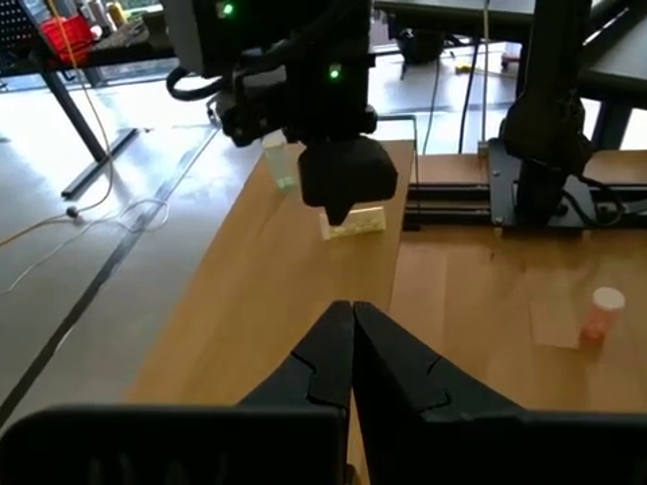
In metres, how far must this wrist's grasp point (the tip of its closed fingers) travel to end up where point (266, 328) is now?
0.275

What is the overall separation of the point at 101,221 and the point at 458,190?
234.9cm

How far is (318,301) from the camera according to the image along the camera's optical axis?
386 millimetres

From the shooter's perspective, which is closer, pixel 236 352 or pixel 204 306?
pixel 236 352

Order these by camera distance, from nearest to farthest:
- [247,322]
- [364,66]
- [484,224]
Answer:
[364,66], [247,322], [484,224]

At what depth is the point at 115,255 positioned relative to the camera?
221.8 cm

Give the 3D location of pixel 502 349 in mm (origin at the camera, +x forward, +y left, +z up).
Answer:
(481, -195, -118)

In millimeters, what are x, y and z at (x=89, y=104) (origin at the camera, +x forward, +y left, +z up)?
(3498, 1911, 1126)

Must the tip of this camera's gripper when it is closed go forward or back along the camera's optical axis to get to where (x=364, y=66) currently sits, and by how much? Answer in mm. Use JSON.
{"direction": "forward", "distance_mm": 199}

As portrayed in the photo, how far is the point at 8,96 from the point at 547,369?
5.791 m

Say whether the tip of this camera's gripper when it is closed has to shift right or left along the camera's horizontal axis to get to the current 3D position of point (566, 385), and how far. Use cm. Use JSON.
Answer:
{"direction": "right", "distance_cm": 23.7}

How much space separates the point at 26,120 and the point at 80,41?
2368 millimetres

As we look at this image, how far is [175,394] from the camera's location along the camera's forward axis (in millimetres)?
339

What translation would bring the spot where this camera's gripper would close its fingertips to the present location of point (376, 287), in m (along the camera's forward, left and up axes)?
(0.274, -0.039, -0.019)

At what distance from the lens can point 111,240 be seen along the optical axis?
2.322 meters

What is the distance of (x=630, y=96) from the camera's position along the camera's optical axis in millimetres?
728

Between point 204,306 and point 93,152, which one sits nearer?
point 204,306

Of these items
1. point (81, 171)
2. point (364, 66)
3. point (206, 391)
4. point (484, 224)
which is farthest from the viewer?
point (81, 171)

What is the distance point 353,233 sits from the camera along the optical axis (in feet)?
1.448

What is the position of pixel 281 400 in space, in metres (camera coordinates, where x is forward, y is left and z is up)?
(0.060, 0.006, -0.022)

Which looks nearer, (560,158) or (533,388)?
(533,388)

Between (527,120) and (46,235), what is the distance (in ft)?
8.876

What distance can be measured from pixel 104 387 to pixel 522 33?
169.9 centimetres

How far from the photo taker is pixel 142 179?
2.782 metres

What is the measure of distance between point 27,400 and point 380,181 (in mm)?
1868

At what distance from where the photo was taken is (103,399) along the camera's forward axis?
61.10 inches

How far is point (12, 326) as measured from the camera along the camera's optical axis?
1.937 metres
